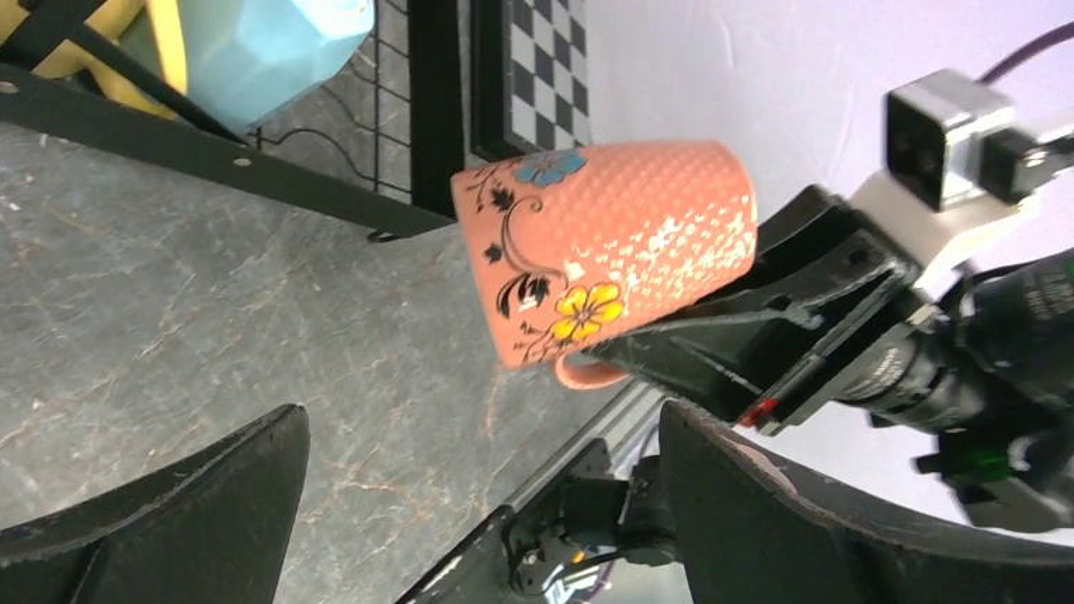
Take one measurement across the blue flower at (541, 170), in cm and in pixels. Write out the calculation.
Real span ≈ 2.7 cm
Endpoints: (514, 177), (586, 159)
Span in the image = √((586 - 514)² + (177 - 159)²) = 74 px
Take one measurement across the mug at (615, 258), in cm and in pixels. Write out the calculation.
Real span ≈ 10.3 cm
Endpoints: (479, 291), (755, 225)
Span in the image = √((755 - 479)² + (291 - 225)²) = 284 px
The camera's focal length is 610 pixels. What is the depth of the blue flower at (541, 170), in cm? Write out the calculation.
Depth = focal length × real span / span in the image = 610 × 2.7 / 74 = 22.3 cm
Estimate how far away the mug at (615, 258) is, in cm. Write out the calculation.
Depth = focal length × real span / span in the image = 610 × 10.3 / 284 = 22.1 cm
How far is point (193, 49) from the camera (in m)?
0.258
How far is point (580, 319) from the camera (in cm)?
21.9
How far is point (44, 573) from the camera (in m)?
0.061
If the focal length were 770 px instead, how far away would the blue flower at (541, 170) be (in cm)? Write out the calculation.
Depth = focal length × real span / span in the image = 770 × 2.7 / 74 = 28.1 cm
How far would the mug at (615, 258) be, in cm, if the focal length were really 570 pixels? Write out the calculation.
Depth = focal length × real span / span in the image = 570 × 10.3 / 284 = 20.7 cm
